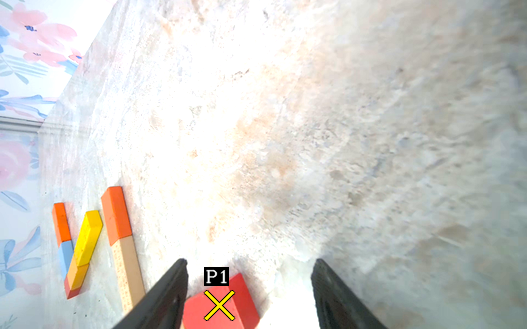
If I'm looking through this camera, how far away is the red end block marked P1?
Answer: about 12.1 centimeters
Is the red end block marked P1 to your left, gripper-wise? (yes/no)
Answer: yes
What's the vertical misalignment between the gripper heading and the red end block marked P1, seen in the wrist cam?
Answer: down 4.3 centimeters
